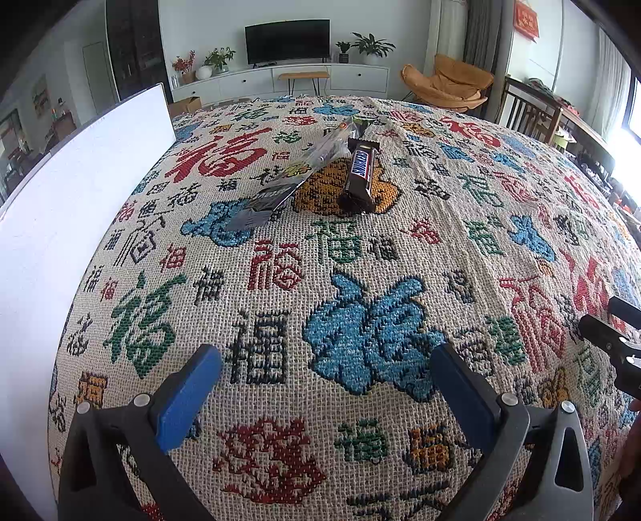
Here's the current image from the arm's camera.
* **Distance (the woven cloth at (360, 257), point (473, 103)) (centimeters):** 193.5
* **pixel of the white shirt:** can't see any white shirt
